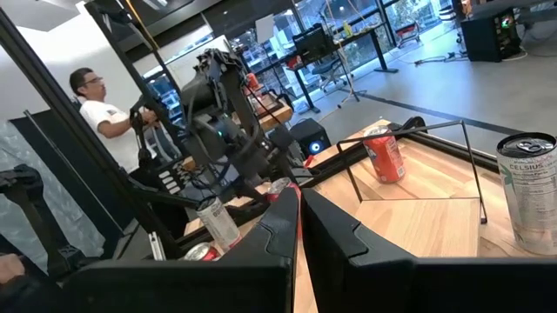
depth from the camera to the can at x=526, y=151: 30.4 cm
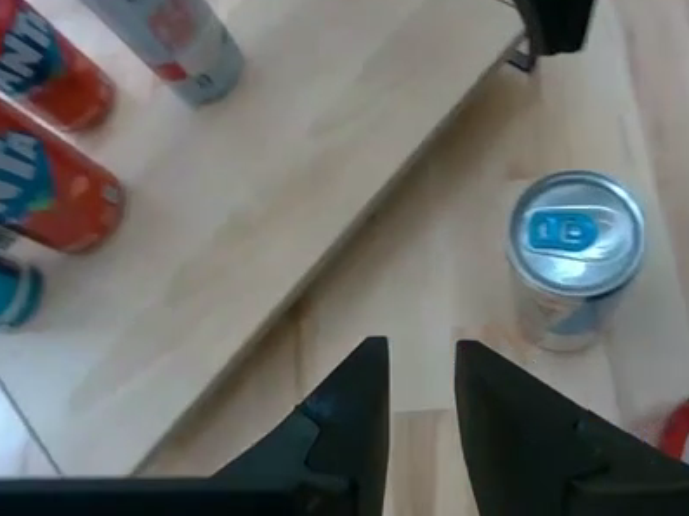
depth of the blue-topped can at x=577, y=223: 21.4 cm
